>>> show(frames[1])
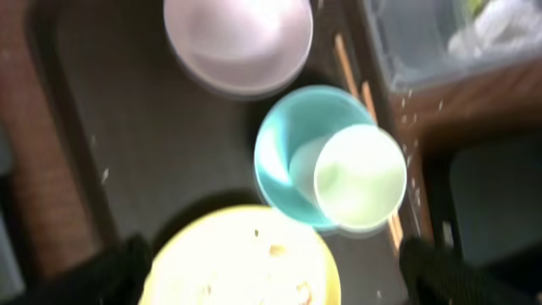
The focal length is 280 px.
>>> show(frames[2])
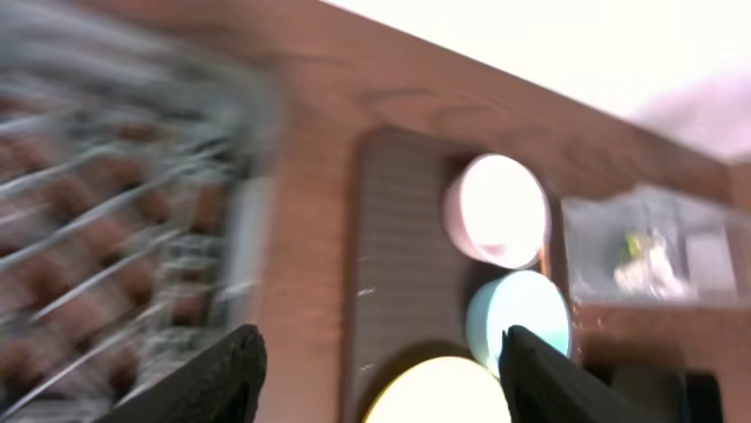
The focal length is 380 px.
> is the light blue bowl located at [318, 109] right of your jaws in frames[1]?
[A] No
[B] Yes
B
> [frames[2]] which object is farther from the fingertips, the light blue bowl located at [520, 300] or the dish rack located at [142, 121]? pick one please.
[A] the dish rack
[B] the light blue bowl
B
